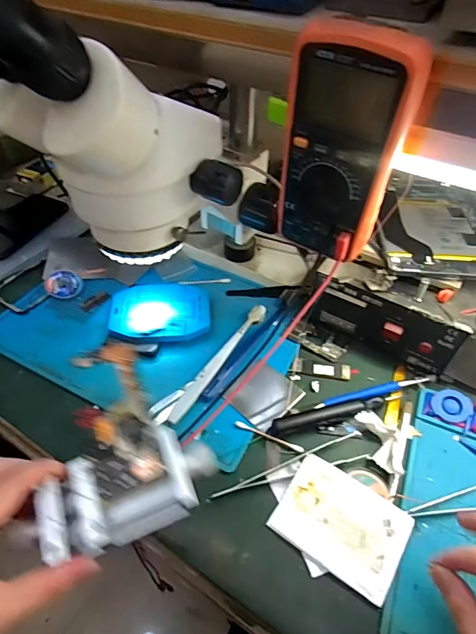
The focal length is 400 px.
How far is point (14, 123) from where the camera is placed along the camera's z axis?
26.2 centimetres

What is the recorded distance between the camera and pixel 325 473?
1.185ft

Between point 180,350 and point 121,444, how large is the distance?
18.9 cm

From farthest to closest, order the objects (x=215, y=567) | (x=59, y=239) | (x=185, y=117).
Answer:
1. (x=59, y=239)
2. (x=215, y=567)
3. (x=185, y=117)

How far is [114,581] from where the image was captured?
92.7 centimetres

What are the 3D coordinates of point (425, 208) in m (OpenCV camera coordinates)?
(0.228, -0.132, 0.484)

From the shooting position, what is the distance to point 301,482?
35.9 centimetres

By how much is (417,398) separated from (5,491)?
382mm

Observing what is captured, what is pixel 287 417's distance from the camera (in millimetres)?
403

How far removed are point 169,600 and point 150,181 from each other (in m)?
0.983

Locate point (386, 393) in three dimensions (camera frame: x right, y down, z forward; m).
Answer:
(0.159, 0.082, 0.427)

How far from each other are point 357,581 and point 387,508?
0.062 meters

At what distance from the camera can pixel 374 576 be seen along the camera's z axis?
31.4 cm

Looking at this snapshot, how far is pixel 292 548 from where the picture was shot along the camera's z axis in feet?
1.087

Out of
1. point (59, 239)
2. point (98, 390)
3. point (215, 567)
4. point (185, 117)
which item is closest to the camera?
point (185, 117)

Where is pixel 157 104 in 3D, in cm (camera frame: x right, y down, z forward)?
(-5.4, -14.3, 26.7)

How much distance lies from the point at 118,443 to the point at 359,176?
0.899 ft

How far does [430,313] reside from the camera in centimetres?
40.0

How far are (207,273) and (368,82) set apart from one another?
33.5cm

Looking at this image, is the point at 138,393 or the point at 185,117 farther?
the point at 138,393

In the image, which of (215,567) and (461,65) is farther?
(215,567)

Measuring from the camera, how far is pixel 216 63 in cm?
42.0

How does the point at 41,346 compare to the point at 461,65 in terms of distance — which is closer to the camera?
the point at 461,65
